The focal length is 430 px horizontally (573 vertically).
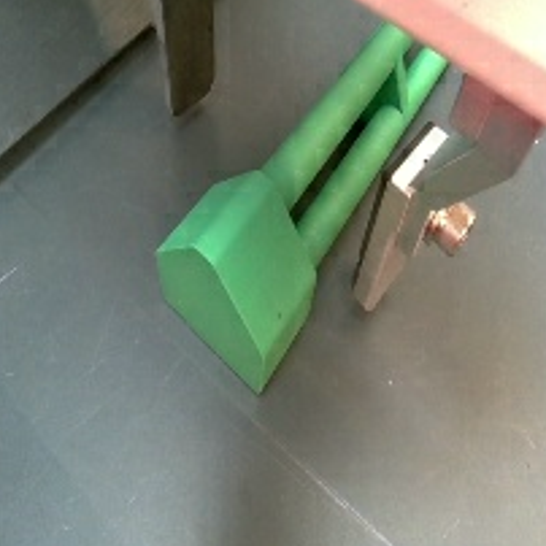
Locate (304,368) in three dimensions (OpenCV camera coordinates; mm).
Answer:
(9, 22, 132)

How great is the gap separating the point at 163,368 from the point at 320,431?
49 mm

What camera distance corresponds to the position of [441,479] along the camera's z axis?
4.79 inches

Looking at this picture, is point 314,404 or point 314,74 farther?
point 314,74

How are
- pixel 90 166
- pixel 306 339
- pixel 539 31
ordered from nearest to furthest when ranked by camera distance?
pixel 539 31 → pixel 306 339 → pixel 90 166

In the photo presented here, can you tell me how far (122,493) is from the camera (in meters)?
0.11

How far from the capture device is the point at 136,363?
0.13 m

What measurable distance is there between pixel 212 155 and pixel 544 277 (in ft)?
0.40

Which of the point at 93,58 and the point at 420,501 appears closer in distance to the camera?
the point at 420,501

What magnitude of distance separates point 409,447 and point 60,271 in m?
0.12

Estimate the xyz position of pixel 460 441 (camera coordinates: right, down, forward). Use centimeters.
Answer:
(5.4, 3.6, 12.6)

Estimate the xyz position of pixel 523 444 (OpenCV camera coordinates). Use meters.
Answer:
(0.072, 0.037, 0.127)

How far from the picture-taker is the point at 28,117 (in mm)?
152

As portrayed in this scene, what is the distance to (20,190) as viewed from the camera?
0.15 metres

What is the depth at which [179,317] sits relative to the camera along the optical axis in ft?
0.45

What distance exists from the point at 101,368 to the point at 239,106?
0.320 feet

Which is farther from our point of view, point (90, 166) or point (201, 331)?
point (90, 166)

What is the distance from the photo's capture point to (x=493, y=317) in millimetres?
143

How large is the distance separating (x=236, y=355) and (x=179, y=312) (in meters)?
0.02

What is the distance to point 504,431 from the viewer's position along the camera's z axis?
0.421ft

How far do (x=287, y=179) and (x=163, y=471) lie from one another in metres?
0.07

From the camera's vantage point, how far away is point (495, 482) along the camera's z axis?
4.82 inches

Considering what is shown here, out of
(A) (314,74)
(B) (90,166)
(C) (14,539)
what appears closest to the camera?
(C) (14,539)
